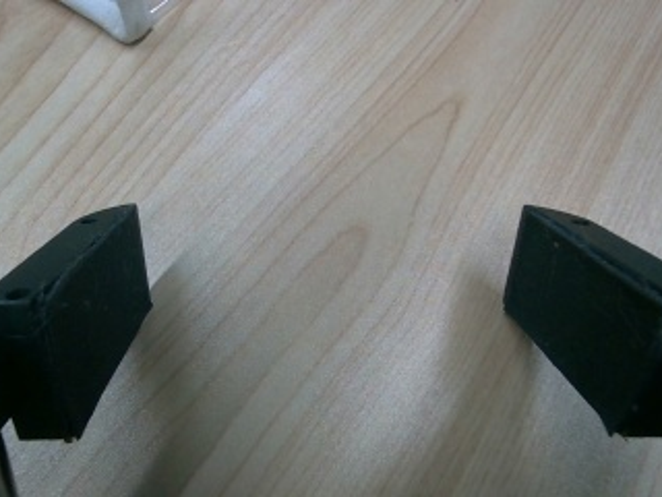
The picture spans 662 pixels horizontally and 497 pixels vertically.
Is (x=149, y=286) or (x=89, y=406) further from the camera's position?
(x=149, y=286)

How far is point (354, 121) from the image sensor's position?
125 millimetres

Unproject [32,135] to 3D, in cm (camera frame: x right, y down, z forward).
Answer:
(-8.0, -3.0, 11.5)

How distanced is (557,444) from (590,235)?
1.84 inches

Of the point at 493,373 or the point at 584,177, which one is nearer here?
the point at 493,373

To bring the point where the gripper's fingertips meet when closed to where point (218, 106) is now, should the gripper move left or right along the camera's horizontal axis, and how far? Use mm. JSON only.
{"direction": "left", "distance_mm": 29}

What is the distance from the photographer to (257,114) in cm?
12.3

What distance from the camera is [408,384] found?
9.9cm

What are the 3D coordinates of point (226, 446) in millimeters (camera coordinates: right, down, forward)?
(-21, 40, 90)

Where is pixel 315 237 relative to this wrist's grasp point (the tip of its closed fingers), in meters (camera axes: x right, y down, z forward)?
(-0.001, 0.002, 0.003)

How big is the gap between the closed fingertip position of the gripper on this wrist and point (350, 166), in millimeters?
22

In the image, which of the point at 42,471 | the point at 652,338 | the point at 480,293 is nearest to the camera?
the point at 652,338

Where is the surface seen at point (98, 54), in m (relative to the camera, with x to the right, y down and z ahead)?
(-0.069, -0.057, 0.127)

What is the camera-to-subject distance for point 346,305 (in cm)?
10.4

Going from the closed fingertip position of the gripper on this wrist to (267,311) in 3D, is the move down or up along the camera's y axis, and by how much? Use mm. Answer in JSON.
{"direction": "down", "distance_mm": 19}

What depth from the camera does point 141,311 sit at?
0.09m

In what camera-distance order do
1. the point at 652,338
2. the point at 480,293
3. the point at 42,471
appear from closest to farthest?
1. the point at 652,338
2. the point at 42,471
3. the point at 480,293

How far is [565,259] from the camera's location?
0.08m

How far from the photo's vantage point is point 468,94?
13.2 cm

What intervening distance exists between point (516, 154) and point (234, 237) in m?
0.08

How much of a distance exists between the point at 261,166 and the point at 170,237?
0.097 ft

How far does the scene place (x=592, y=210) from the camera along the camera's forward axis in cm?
12.0

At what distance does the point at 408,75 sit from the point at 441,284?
6.4cm

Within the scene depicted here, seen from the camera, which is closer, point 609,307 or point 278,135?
point 609,307

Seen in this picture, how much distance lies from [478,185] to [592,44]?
0.220 feet

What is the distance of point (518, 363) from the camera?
103 millimetres

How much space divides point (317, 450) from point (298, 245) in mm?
46
